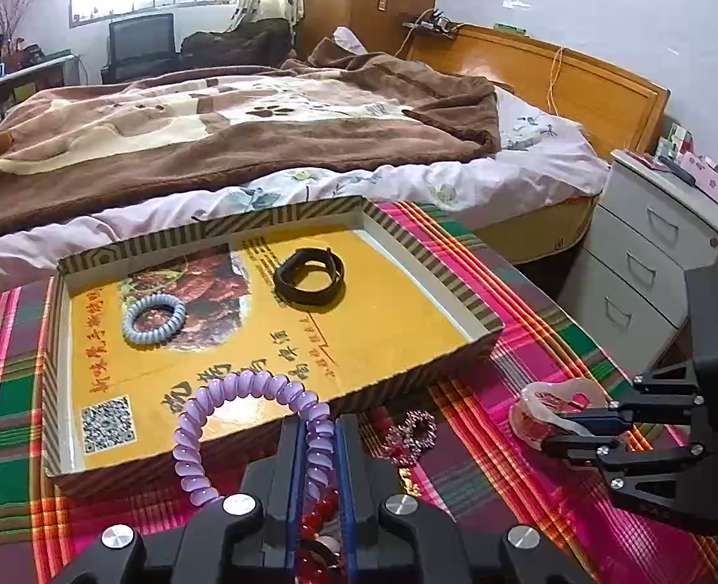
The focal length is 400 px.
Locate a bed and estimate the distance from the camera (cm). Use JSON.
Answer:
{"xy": [211, 130], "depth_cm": 83.6}

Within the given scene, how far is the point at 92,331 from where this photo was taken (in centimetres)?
27.1

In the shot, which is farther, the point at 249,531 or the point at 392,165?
the point at 392,165

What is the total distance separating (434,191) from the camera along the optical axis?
74.5 cm

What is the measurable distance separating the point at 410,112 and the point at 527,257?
57.9 cm

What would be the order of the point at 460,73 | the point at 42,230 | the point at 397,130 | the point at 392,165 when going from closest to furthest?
the point at 42,230 → the point at 392,165 → the point at 397,130 → the point at 460,73

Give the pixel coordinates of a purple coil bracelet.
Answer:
(223, 407)

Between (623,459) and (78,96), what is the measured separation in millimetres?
1903

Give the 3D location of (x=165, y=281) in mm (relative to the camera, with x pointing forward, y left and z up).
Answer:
(330, 175, 12)

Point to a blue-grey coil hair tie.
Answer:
(154, 318)

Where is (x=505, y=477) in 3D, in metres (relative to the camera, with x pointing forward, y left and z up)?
(0.227, -0.098, -0.118)

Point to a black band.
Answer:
[308,273]

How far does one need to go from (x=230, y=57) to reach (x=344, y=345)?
2255mm

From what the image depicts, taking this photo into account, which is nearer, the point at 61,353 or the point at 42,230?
the point at 61,353

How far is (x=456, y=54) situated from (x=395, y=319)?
75.45 inches

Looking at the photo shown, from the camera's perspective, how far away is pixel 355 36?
181.3 centimetres

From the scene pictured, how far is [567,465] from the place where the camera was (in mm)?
237

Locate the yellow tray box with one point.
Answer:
[482,333]

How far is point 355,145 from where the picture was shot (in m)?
0.860

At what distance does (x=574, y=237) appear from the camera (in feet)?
3.306

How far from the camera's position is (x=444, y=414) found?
264 millimetres

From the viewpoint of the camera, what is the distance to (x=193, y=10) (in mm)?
1954
